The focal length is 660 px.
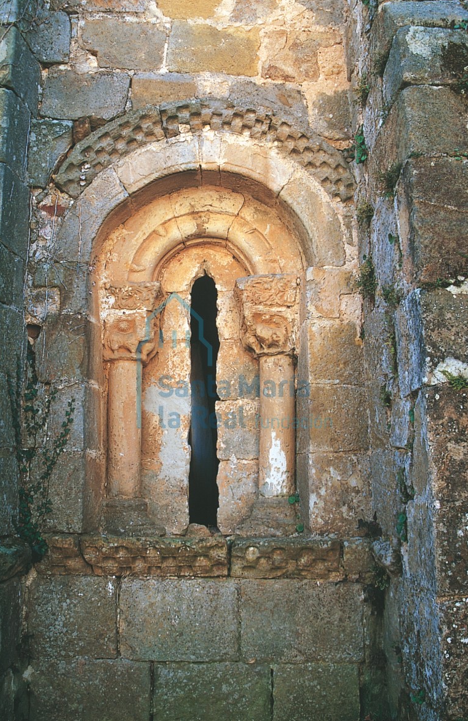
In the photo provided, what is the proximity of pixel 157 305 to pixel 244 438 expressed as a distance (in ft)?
4.16

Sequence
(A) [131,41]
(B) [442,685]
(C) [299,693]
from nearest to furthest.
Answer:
(B) [442,685] < (C) [299,693] < (A) [131,41]

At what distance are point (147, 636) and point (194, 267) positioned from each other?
9.38 ft

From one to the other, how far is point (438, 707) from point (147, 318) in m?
3.23

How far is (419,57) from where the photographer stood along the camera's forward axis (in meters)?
4.15

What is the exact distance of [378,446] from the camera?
454 cm

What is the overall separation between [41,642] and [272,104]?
4.29 metres

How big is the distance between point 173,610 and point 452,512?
2.07 metres

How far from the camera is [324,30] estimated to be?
5403 mm

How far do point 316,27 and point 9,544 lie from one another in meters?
4.63

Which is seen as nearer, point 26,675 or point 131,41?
point 26,675

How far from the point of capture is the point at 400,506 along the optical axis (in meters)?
4.08

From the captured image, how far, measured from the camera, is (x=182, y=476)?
5142mm

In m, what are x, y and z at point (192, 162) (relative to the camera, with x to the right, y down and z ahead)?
(-0.32, -1.52, 5.05)

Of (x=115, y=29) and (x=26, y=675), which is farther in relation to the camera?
(x=115, y=29)

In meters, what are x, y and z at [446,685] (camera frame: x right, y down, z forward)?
(1.07, 1.65, 3.33)

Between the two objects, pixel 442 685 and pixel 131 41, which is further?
pixel 131 41

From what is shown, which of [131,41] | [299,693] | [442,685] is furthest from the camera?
[131,41]

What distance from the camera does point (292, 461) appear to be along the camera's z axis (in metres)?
5.02

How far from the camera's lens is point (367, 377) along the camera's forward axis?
15.7 feet

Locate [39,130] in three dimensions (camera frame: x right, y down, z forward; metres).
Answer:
(-1.49, -1.77, 5.04)

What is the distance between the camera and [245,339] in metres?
5.16

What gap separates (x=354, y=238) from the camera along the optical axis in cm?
501
